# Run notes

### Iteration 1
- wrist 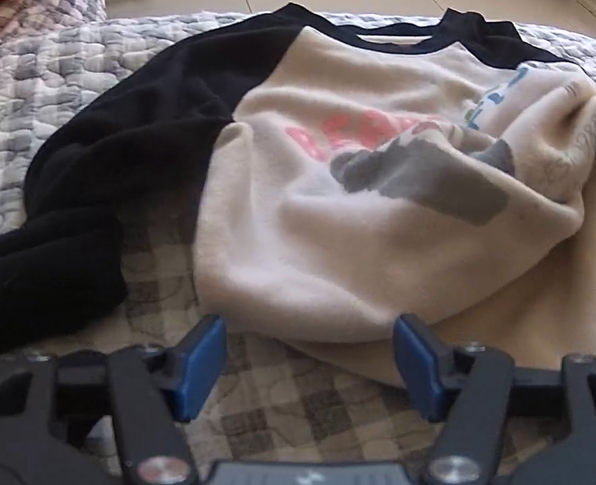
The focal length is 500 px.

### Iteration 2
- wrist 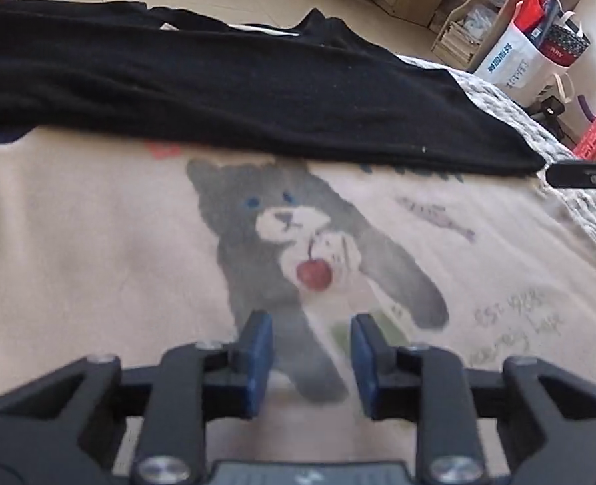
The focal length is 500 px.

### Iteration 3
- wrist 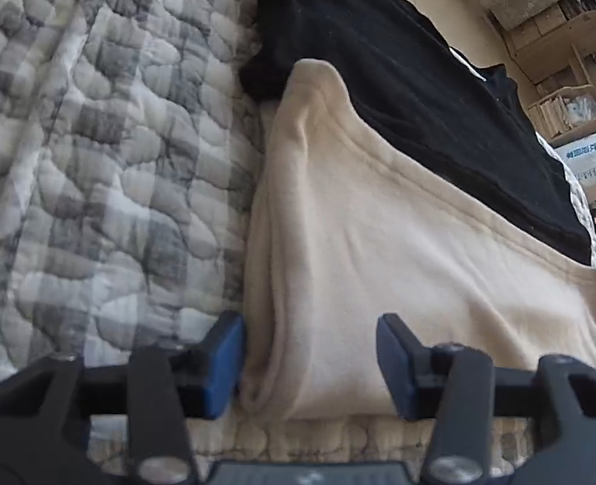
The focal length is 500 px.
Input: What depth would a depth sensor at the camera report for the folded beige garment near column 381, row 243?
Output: 21.9 cm
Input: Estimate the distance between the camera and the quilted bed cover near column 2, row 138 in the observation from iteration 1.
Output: 24.7 cm
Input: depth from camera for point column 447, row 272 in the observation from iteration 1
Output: 17.9 cm
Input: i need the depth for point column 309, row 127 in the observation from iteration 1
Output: 27.9 cm
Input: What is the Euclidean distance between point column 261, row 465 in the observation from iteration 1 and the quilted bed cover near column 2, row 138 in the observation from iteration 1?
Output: 26.3 cm
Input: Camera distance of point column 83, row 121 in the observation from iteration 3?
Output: 15.2 cm
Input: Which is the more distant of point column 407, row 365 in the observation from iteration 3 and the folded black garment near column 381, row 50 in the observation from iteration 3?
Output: the folded black garment near column 381, row 50 in the observation from iteration 3
